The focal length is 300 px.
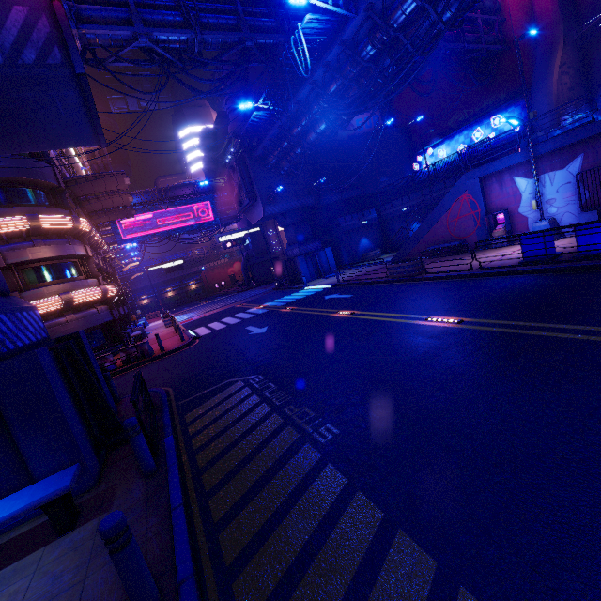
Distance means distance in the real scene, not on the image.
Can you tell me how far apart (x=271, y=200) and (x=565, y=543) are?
27.4 m

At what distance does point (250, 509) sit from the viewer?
13.7 feet

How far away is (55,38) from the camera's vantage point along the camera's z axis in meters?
5.25

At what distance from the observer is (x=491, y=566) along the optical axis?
271cm

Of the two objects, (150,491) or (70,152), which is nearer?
(150,491)

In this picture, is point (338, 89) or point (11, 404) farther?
point (338, 89)

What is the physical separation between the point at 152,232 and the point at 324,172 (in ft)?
84.3

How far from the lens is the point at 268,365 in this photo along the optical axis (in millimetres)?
9797

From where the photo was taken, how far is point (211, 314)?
96.6 ft

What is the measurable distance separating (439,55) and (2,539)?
32392 millimetres

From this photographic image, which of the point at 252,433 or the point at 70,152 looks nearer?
the point at 252,433

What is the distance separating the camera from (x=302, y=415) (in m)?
6.18

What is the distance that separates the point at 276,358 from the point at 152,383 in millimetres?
5340

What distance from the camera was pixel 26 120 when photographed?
653 cm

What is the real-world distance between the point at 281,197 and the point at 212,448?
25578mm

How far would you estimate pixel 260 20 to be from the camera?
15.7 meters

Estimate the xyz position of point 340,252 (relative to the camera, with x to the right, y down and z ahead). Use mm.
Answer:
(4240, -5137, 31922)

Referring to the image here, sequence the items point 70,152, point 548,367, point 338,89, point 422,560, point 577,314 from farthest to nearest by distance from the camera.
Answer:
point 70,152
point 338,89
point 577,314
point 548,367
point 422,560

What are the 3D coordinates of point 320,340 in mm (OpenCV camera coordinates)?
(724, 1431, 10773)

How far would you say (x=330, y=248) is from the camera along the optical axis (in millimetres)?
30859

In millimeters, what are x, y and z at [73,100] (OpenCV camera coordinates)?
(-4805, -4228, 6367)

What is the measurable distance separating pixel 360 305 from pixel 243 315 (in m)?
10.9

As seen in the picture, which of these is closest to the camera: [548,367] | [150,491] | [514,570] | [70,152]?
[514,570]
